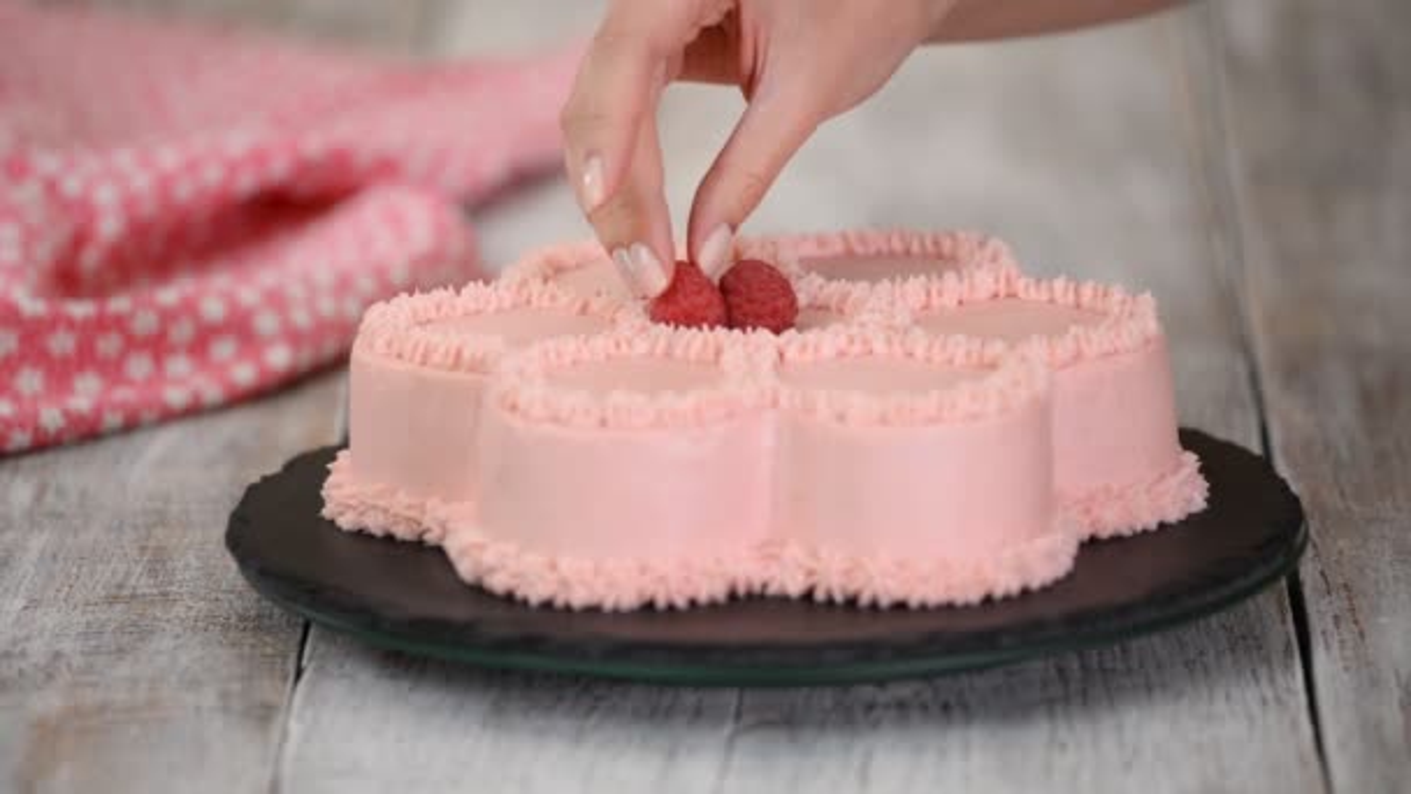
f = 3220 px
How long is the pink cake at (764, 428) at its longest point? Give it in centimetres. Roughly is fine. Use a full sentence.
=> A ruler laid along the pink cake at (764, 428) would read about 23 cm.
How long is the dark round plate at (764, 625), as best you can tell? Give it in centimetres. Roughly is fine. Use a full sentence.
=> A ruler laid along the dark round plate at (764, 625) would read about 27 cm.
Estimate depth: the pink cake at (764, 428). Give it in centimetres. Roughly is fine. Use a full sentence.
=> In this image, the depth of the pink cake at (764, 428) is roughly 89 cm.
